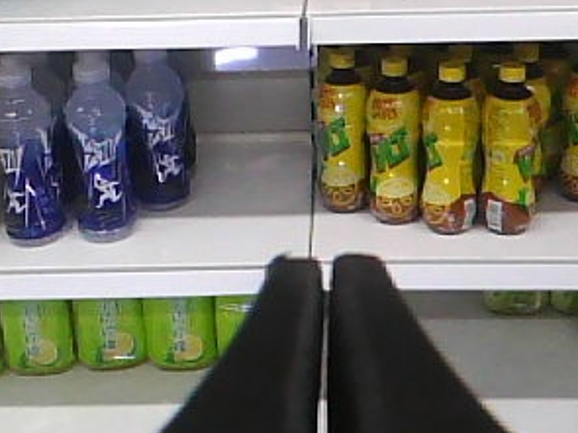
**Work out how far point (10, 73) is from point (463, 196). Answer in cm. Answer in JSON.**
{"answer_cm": 53.7}

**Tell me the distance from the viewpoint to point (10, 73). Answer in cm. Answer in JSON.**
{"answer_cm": 109.9}

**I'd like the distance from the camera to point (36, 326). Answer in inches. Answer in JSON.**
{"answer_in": 52.7}

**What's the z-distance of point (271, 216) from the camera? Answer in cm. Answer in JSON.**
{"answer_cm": 121.8}

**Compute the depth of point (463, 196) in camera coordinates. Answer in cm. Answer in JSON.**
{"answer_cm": 113.1}

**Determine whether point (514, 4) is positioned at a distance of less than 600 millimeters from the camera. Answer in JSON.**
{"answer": false}

